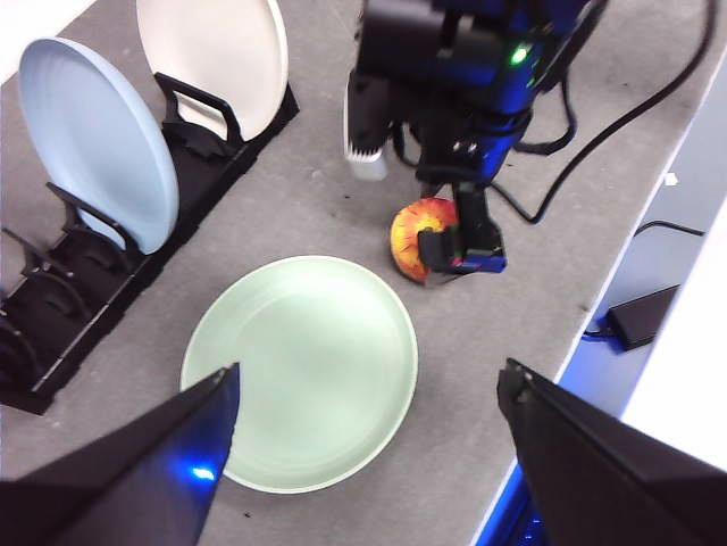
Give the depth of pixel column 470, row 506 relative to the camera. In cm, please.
Looks like 38.6 cm.

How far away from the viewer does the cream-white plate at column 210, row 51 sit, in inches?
Around 21.2 in.

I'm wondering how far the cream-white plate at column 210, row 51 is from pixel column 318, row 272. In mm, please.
I'd say 264 mm.

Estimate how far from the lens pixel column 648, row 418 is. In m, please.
Maybe 0.395 m.

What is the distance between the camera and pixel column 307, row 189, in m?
Pixel column 307, row 189 sits about 0.540 m away.

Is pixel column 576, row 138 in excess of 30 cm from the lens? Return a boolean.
true

